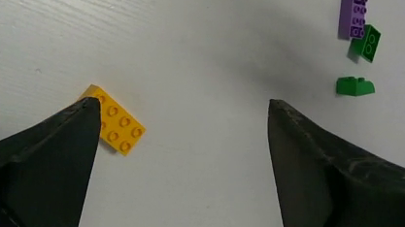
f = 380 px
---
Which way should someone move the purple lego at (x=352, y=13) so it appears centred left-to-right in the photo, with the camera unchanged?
Left
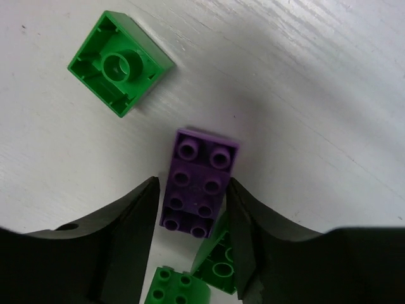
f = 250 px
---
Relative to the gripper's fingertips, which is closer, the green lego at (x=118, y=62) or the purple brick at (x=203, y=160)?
The purple brick
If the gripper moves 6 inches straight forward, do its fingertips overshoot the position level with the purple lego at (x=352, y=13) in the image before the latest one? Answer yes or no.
No
